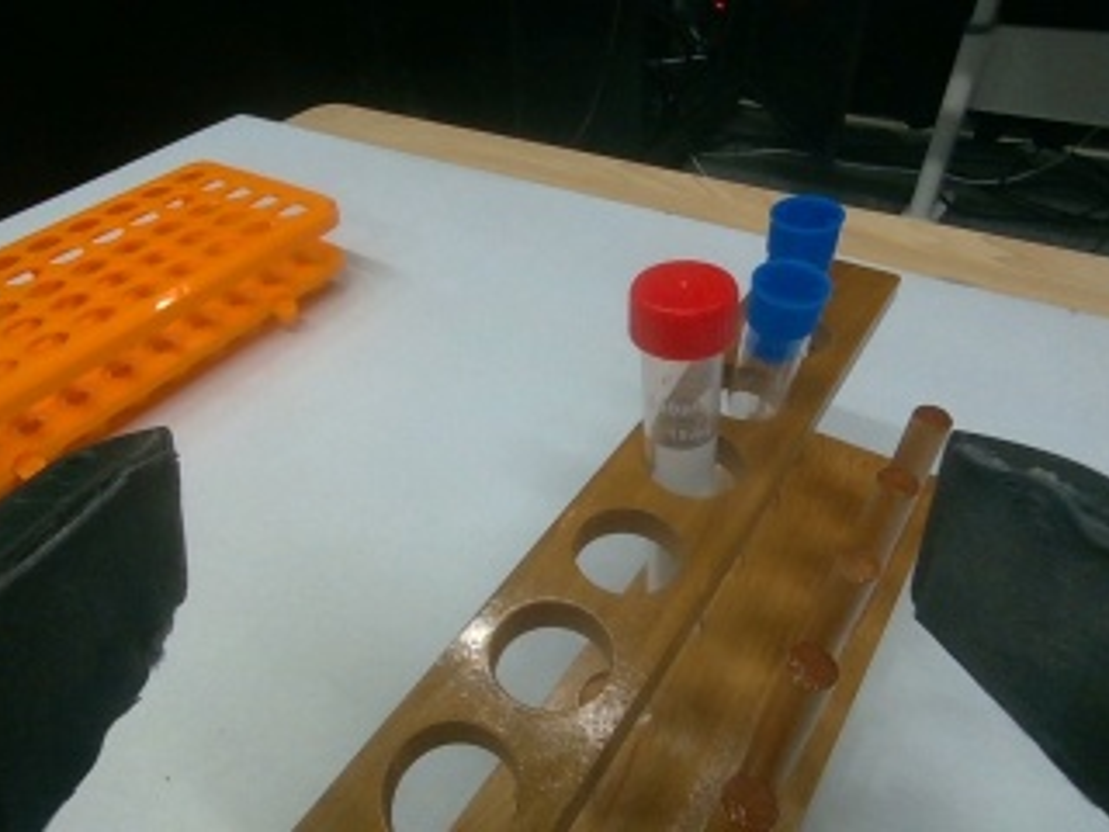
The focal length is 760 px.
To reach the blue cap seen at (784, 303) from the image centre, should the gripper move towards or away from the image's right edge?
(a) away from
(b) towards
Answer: b
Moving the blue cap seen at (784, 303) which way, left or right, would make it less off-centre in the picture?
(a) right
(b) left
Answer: b
